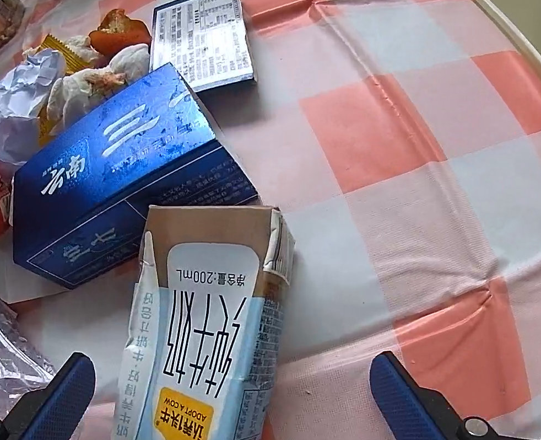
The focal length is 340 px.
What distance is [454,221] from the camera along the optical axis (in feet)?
0.428

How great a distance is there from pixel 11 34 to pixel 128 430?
469mm

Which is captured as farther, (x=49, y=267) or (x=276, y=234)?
(x=49, y=267)

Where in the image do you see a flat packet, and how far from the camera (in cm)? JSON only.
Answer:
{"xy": [201, 37], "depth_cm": 16.8}

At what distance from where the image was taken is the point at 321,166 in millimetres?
150

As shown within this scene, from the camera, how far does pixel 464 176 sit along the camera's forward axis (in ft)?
0.448

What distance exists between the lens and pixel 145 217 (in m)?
0.134

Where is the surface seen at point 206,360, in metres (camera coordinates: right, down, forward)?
(-0.020, 0.044, 0.099)

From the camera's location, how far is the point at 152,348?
4.23 inches

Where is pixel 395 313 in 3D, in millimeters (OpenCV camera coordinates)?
(49, 35, 123)

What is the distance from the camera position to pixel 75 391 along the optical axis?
0.084 metres

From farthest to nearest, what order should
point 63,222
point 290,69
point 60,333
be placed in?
point 290,69, point 60,333, point 63,222

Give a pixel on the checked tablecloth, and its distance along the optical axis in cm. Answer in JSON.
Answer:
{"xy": [427, 211], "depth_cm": 13.4}

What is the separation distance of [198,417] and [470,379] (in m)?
0.105

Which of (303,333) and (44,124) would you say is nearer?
(303,333)

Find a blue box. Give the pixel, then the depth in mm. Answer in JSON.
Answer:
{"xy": [124, 167], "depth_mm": 121}

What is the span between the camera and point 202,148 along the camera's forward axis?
0.388 feet

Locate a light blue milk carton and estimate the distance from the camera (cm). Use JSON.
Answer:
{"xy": [196, 386], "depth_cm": 9.7}

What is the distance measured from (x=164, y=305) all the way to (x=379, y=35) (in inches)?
7.28

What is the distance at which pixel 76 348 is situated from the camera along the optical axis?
0.140 metres

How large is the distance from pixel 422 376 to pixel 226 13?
20.6 cm
